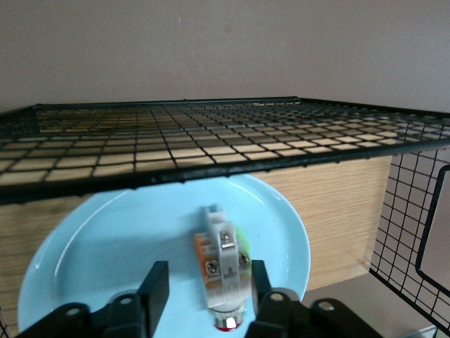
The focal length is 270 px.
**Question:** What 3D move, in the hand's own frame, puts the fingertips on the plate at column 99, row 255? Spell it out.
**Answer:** Left seven centimetres, up one centimetre, back zero centimetres.

